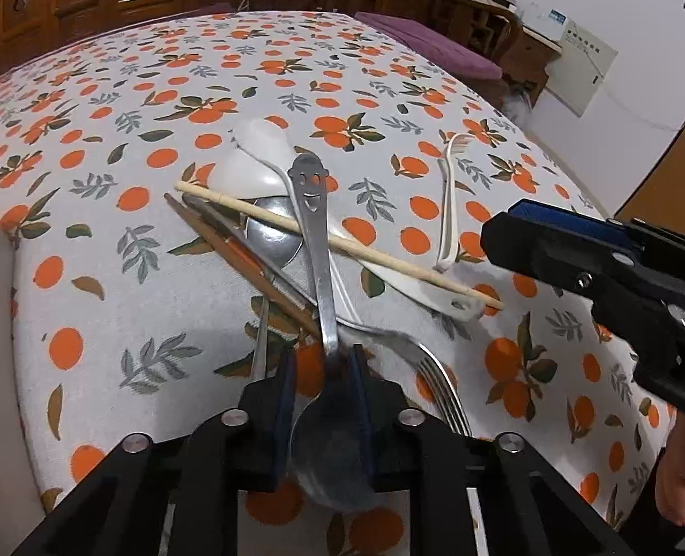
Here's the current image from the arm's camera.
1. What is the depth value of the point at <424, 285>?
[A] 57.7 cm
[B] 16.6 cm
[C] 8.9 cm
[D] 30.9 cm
B
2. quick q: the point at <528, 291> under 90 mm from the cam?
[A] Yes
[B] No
B
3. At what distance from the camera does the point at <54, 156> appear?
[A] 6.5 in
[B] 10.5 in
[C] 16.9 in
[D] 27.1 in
A
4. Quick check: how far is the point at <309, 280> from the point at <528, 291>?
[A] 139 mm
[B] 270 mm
A
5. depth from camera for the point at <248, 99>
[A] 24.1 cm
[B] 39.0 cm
A
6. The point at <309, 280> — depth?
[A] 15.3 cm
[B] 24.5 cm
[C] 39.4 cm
A
